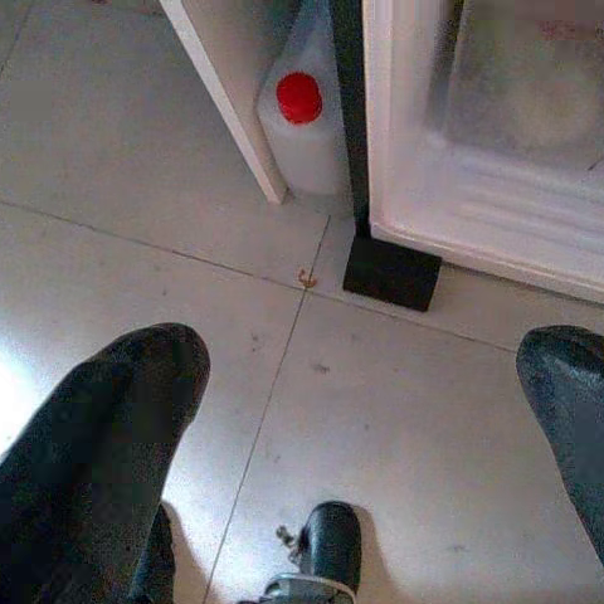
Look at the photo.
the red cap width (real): 40 millimeters
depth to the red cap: 456 millimeters
